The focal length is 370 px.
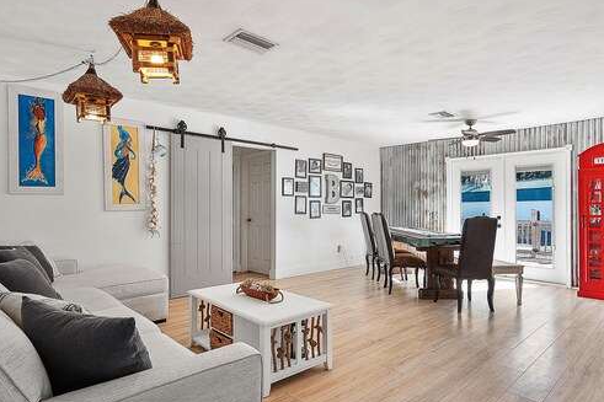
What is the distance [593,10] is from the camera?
2.24 meters

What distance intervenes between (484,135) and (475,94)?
1099 millimetres

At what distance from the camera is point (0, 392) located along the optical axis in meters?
0.99

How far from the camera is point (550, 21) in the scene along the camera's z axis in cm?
239

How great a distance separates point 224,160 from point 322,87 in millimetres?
1930

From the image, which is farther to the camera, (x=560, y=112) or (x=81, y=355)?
(x=560, y=112)

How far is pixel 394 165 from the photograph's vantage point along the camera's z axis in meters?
7.49

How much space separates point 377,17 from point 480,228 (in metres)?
2.68

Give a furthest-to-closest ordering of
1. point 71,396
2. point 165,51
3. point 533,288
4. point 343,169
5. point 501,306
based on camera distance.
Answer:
1. point 343,169
2. point 533,288
3. point 501,306
4. point 165,51
5. point 71,396

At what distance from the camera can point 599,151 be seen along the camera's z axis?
4.77 m

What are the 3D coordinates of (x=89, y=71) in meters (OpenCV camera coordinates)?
(-1.39, -0.84, 2.47)

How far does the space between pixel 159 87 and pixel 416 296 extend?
391 cm

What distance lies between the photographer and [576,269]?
515 centimetres

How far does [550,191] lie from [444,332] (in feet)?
10.8

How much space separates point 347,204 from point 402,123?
2116mm

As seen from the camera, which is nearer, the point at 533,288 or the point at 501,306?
the point at 501,306

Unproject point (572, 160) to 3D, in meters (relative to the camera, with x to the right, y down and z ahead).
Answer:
(3.78, -0.57, 5.15)

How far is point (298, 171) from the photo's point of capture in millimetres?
6240

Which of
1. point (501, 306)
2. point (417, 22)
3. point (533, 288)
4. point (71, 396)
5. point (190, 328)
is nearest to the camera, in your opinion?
point (71, 396)

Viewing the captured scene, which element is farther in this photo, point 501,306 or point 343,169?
point 343,169

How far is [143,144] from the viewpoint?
4.50 m

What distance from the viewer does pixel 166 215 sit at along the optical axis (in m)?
4.69

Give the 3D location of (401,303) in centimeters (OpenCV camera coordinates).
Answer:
(119, 122, 446)
